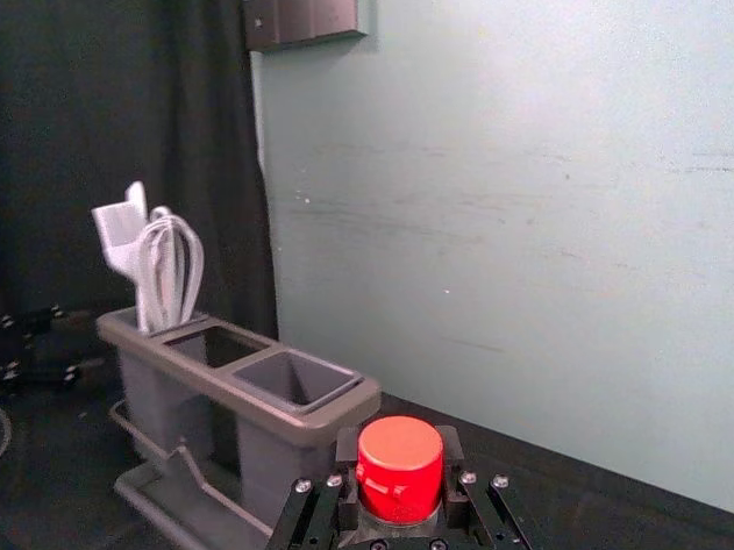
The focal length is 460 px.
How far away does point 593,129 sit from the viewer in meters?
0.62

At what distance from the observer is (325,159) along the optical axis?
0.89 meters

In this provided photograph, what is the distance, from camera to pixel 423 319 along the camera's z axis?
851 mm

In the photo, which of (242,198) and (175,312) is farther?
(242,198)

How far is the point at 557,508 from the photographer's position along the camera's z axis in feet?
1.25

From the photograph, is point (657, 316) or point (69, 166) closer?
point (657, 316)

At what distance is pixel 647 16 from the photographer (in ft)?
1.83

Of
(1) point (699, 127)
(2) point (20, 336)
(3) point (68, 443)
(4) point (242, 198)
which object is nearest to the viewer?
(2) point (20, 336)

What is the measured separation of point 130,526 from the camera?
359 mm

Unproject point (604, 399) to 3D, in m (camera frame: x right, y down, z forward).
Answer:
(0.366, 0.192, 0.702)

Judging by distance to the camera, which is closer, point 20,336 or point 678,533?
point 678,533

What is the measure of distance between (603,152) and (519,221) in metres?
0.15

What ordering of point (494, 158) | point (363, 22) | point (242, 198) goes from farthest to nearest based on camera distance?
point (242, 198) > point (363, 22) > point (494, 158)

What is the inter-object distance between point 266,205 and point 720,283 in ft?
2.62

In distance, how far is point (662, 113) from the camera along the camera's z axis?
1.879 feet

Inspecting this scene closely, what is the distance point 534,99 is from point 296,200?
0.50 m

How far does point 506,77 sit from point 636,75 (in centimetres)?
16.9

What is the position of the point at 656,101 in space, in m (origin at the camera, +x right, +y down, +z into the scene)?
(0.365, -0.219, 0.574)

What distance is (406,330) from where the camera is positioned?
2.883 feet

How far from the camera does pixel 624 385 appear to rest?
680 millimetres

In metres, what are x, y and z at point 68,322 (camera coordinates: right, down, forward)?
(-0.301, 0.048, 0.456)

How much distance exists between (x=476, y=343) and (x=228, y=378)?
612 millimetres

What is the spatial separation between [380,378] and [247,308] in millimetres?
333
